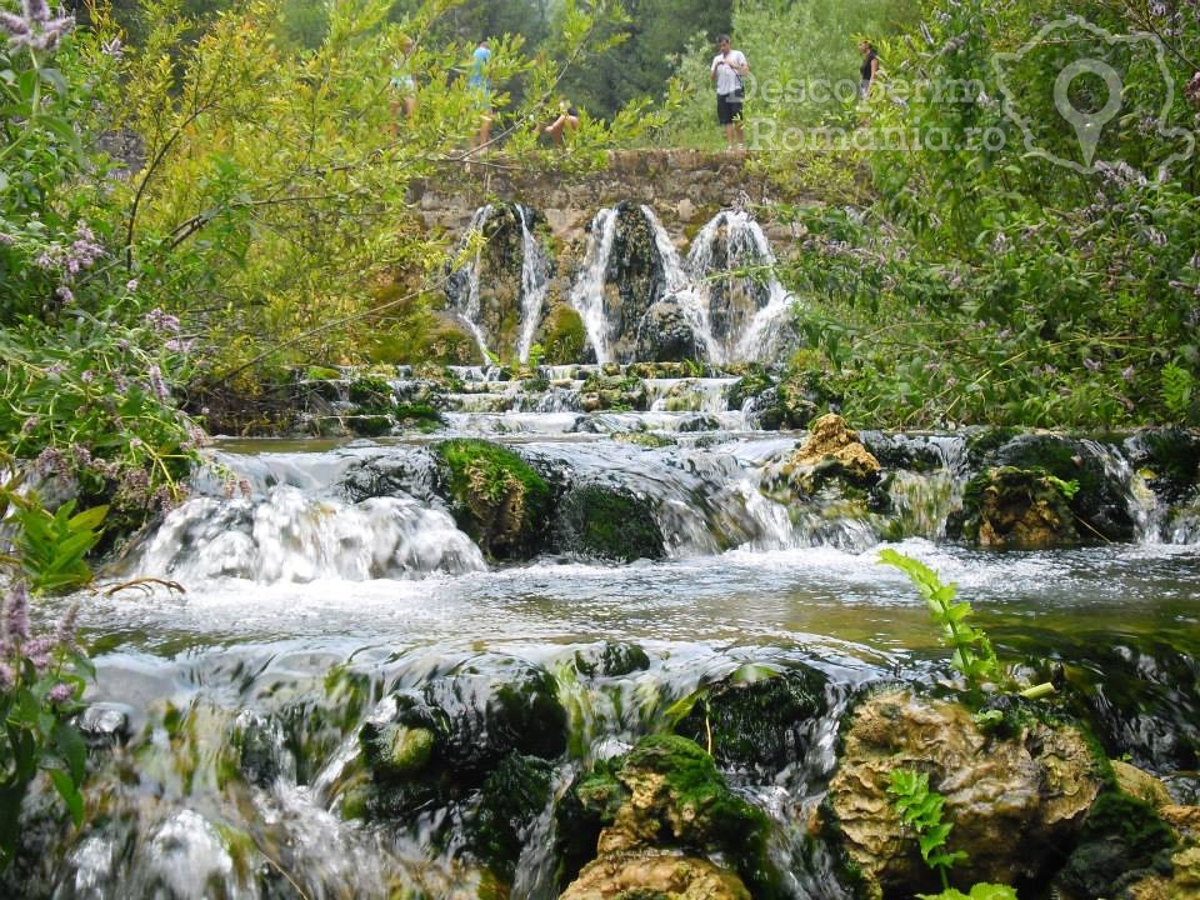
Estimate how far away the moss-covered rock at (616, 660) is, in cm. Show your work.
Edge pixels: (575, 665), (649, 658)
Physical size: about 27.0 cm
Apparent size = sqrt((649 - 575)^2 + (665 - 658)^2) = 74 px
Focal length: about 1040 px
Depth = focal length * physical size / apparent size = 1040 * 27.0 / 74 = 379.5 cm
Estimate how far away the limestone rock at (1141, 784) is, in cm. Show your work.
Edge pixels: (1111, 769), (1173, 800)
Physical size: about 21.2 cm
Apparent size = sqrt((1173 - 1111)^2 + (800 - 769)^2) = 69 px
Depth = focal length * physical size / apparent size = 1040 * 21.2 / 69 = 319.5 cm
